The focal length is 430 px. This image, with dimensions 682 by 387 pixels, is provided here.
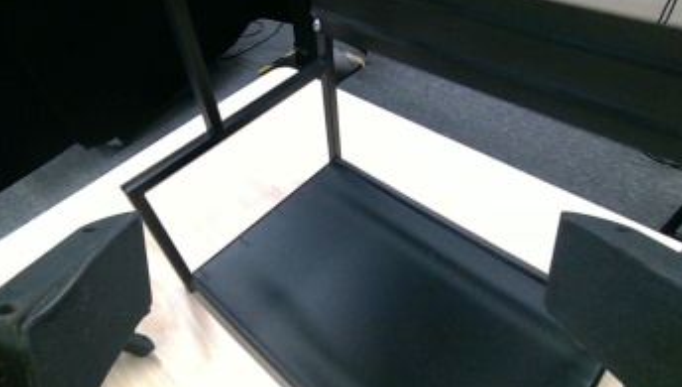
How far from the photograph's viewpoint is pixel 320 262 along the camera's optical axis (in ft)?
1.209

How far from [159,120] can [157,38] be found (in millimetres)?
331

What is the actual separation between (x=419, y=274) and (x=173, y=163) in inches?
8.28

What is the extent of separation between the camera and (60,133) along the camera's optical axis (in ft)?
4.143

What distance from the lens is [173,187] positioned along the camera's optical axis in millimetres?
447

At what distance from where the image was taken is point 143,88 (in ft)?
4.517

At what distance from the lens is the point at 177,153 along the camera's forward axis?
29.5cm

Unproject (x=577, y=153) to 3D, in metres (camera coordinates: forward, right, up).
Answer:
(1.357, 0.713, 0.119)

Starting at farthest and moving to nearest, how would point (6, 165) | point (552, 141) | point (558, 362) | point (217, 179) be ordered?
point (552, 141) → point (6, 165) → point (217, 179) → point (558, 362)

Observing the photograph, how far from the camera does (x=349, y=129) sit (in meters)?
0.500

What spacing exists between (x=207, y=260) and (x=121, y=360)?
0.331 ft

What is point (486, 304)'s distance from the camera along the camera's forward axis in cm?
33.7

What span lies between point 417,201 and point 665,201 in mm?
1128

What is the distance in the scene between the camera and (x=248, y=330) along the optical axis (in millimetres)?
325

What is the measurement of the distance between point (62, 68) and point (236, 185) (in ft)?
3.405

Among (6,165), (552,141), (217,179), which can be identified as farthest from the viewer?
(552,141)

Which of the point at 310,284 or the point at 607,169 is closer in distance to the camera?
the point at 310,284

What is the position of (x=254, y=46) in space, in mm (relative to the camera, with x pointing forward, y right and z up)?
(2051, -416, 704)

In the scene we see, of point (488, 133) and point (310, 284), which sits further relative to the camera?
point (488, 133)

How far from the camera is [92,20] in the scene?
45.36 inches

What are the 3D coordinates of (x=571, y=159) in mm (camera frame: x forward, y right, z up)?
(1340, 687, 100)

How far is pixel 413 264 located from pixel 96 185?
34.6 centimetres
